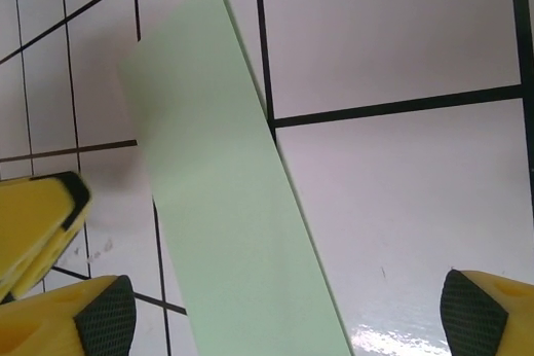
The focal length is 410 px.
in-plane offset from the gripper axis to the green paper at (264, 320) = 1 cm left, then 9 cm down.
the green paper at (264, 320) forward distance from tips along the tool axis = 7 cm.
